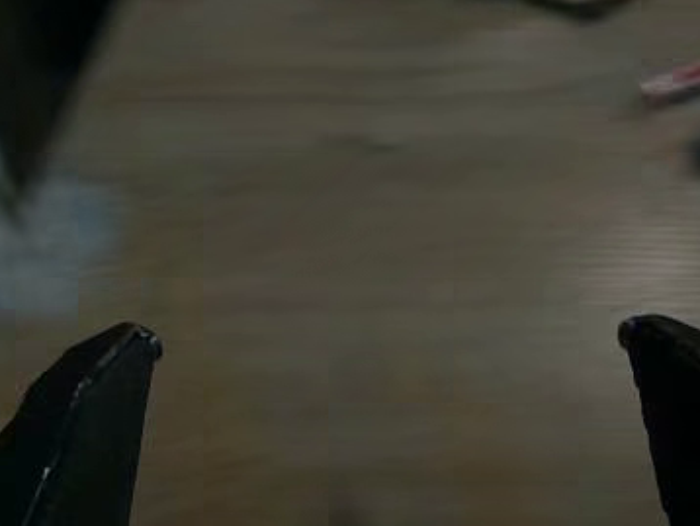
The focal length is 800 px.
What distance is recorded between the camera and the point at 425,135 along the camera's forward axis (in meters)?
0.275

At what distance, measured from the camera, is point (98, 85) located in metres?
0.309

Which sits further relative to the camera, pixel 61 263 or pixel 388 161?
pixel 388 161

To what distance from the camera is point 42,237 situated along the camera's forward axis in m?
0.243

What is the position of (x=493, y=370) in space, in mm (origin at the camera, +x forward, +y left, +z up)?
(202, -36, -27)

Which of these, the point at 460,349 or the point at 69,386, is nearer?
the point at 69,386

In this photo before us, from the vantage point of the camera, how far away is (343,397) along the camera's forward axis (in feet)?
0.641

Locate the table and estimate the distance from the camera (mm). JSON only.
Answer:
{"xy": [368, 366], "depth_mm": 203}

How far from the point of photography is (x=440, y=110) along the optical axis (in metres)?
0.287

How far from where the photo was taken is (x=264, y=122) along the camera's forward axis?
283mm

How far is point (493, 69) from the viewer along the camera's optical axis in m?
0.308

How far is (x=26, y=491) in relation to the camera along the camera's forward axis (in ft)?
0.233

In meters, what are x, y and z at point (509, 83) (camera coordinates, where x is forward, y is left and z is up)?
(0.301, -0.059, 0.067)

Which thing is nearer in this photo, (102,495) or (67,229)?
(102,495)

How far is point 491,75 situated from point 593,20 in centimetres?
6.7

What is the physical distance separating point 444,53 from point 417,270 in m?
0.125
